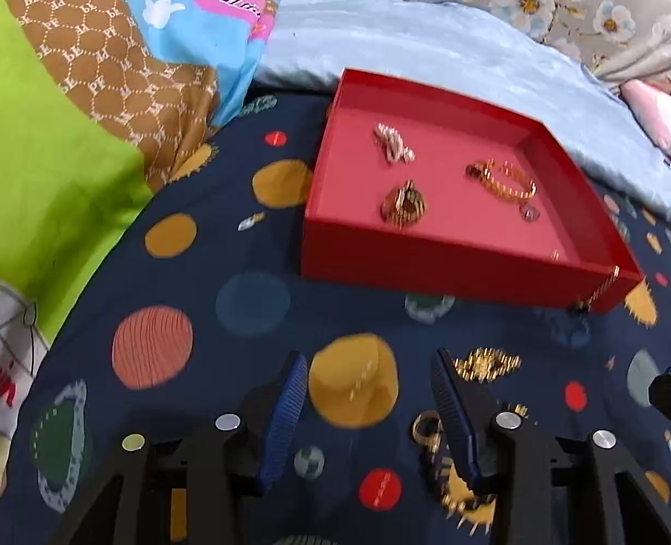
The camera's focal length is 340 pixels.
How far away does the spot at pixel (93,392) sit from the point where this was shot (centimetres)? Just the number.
13.1

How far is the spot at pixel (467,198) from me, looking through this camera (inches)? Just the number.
10.4

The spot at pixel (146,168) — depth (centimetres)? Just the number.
21.9

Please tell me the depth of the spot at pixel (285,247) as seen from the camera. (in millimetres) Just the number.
206

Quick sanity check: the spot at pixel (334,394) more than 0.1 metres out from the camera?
Yes.

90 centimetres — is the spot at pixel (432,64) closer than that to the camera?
Yes.

